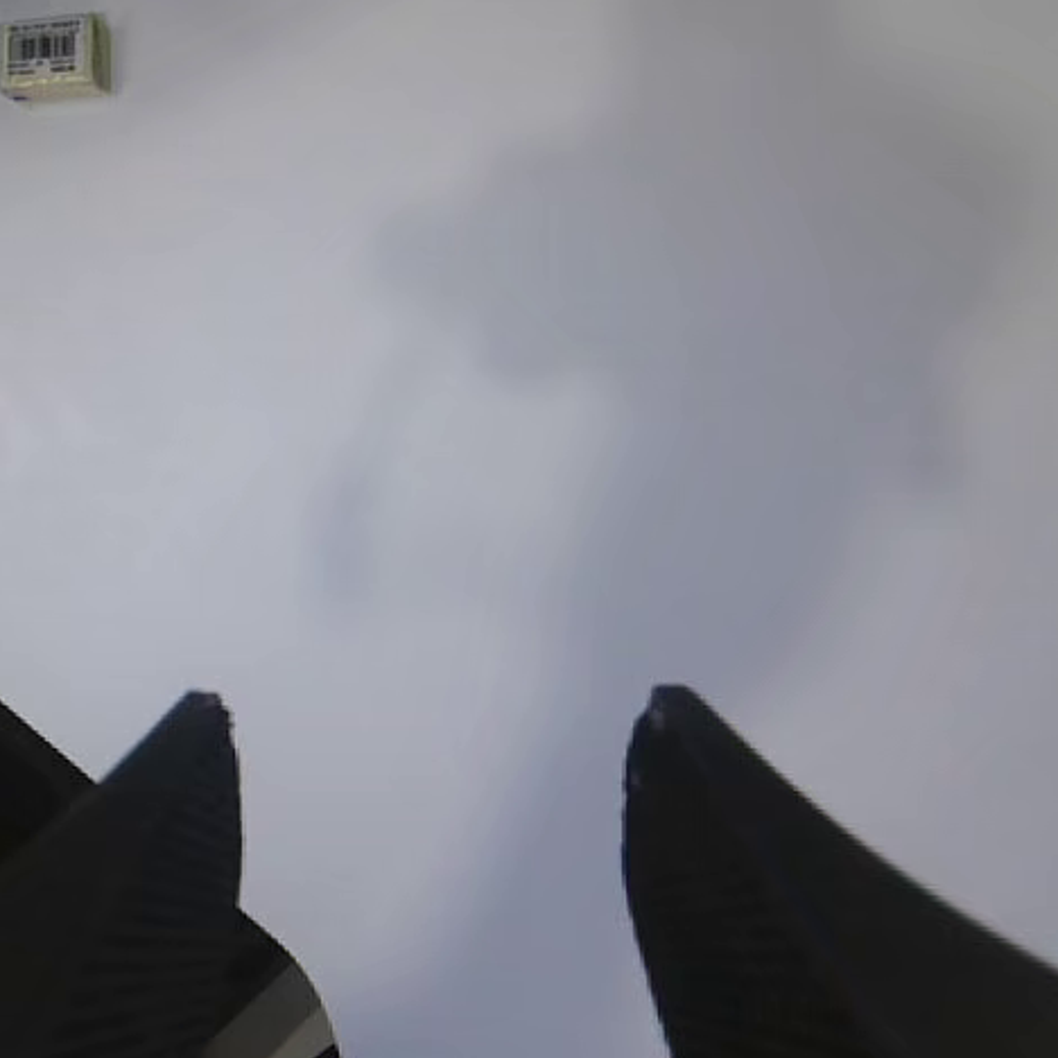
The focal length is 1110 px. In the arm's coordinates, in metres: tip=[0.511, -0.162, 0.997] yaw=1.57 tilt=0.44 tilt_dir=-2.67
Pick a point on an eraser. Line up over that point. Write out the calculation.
Eraser: pixel (53, 53)
Going straight down, the gripper lands at: (560, 548)
Error right in the image: about -0.158 m
Error up in the image: about 0.154 m
Image right, in the arm's axes = (cos(yaw), sin(yaw)) = (cos(1.57), sin(1.57)) = (0.001, 1.000)
Image up, in the arm's axes = (-sin(yaw), cos(yaw)) = (-1.000, 0.001)
Move = error right * image right + error up * image up = -0.158 * (0.001, 1.000) + 0.154 * (-1.000, 0.001) = (-0.154, -0.158) m
Target = tip + move = (0.511, -0.162) + (-0.154, -0.158) = (0.357, -0.320) m
Length of the move = sqrt((-0.154)^2 + (-0.158)^2) = 0.221 m
Lined up before the move (within 0.02 m)? 0.221 >= 0.02, so no
